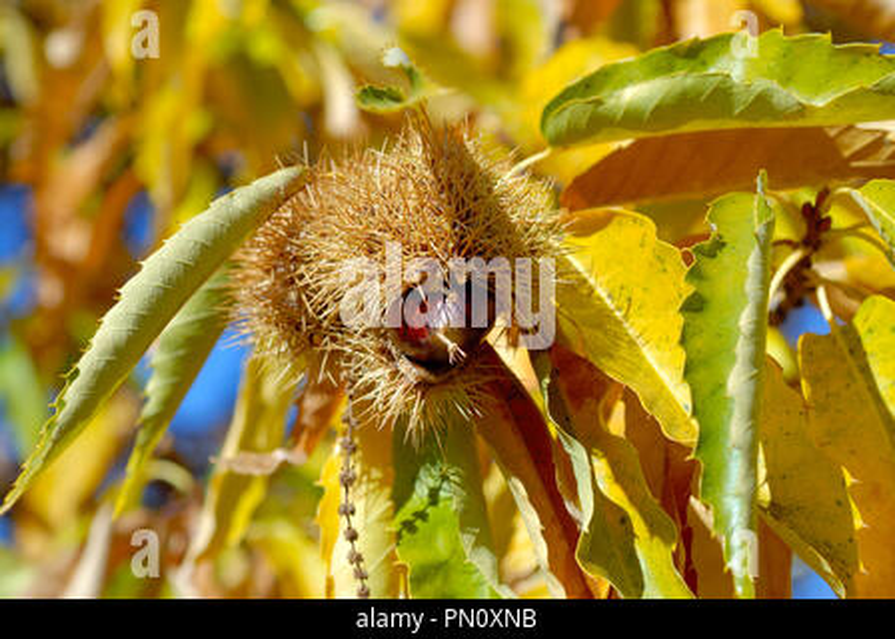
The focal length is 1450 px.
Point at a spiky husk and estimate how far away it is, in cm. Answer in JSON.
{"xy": [362, 224], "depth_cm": 38.1}
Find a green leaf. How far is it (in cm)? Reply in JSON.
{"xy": [730, 368], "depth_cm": 32.9}
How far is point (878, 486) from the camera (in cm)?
38.7
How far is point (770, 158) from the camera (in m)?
0.407
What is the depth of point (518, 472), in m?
0.393
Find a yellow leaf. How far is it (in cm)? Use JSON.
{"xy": [620, 476], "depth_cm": 37.5}
